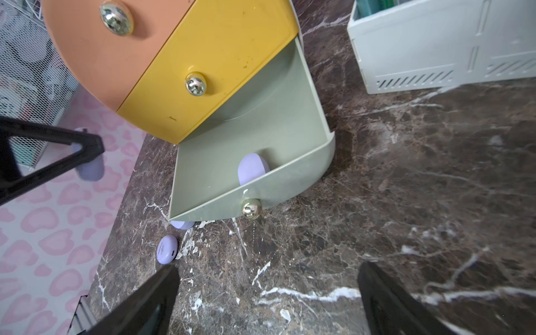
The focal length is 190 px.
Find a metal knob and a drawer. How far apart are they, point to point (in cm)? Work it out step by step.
Metal knob: at (196, 81), depth ≈ 19.8 cm
Drawer: at (227, 37), depth ≈ 18.1 cm
Difference in the image plane ≈ 4.9 cm
Depth difference = 19.8 - 18.1 = 1.7 cm
Straight-line distance = √(difference in the image plane² + depth difference²) = √(4.9² + 1.7²) = 5.2 cm
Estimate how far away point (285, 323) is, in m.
0.20
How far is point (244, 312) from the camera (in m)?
0.23
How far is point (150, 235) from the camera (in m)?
0.45
